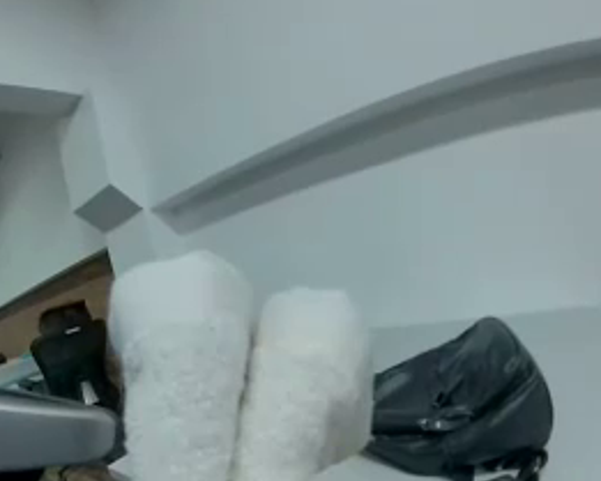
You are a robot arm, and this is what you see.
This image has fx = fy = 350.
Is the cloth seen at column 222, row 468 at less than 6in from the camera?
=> Yep
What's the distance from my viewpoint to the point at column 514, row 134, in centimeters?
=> Maybe 104.1cm.
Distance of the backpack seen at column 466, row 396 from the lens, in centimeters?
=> Roughly 42.7cm from the viewpoint.
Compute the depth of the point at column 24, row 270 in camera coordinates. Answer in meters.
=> 2.550m.
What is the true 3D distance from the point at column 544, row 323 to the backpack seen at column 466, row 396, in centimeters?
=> Around 68.2cm, point to point.
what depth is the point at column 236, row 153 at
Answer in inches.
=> It's 52.2in away.
